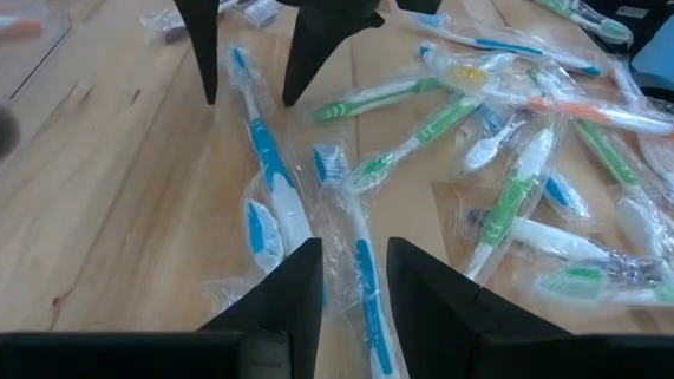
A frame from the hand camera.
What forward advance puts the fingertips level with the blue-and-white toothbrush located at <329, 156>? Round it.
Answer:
Approximately 11 cm.
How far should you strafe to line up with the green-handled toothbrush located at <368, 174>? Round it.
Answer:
1 cm to the right.
